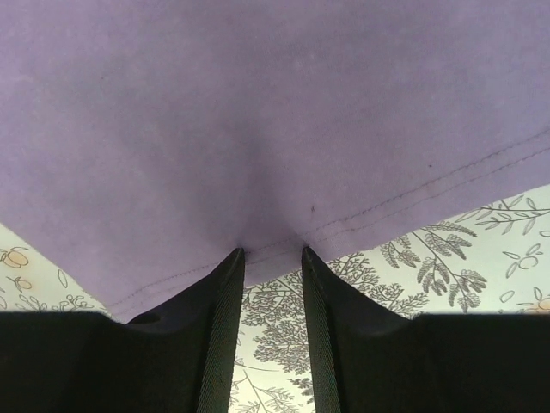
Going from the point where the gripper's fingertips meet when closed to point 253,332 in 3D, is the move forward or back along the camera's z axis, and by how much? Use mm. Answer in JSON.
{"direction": "forward", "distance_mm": 43}

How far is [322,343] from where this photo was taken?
0.264 ft

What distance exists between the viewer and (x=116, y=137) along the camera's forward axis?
0.118 meters

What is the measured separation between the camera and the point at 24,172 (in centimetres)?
12.8

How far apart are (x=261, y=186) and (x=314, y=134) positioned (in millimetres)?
28

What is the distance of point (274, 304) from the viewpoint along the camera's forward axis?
0.576 feet

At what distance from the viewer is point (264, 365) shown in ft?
0.705

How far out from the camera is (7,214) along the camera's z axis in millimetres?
142

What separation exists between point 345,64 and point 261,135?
35 millimetres

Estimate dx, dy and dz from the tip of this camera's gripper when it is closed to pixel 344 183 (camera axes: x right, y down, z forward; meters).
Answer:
(0.027, -0.029, -0.021)

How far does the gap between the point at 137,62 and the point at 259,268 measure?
3.83 inches

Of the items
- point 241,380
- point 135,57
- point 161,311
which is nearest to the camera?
point 161,311

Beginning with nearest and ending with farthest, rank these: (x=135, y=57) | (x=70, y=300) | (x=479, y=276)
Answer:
(x=135, y=57) → (x=479, y=276) → (x=70, y=300)

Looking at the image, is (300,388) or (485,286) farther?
(300,388)

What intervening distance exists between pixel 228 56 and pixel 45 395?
0.094 meters

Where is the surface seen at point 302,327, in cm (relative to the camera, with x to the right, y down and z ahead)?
(1.5, 6.5, 18.7)

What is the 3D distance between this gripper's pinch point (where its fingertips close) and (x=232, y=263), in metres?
0.033

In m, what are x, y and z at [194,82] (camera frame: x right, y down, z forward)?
(-0.025, -0.040, 0.105)

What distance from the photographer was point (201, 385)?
0.218ft

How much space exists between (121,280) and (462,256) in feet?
0.529

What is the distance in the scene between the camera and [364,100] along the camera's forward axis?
0.353 feet

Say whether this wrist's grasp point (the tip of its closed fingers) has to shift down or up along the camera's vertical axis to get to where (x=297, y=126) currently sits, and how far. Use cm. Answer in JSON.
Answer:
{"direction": "up", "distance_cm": 4.7}

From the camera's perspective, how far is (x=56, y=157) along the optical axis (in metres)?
0.123

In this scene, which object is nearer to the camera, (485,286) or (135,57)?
(135,57)

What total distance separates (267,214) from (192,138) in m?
0.042

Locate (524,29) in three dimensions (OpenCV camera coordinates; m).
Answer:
(0.070, -0.051, 0.094)

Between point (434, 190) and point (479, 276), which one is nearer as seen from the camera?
point (434, 190)
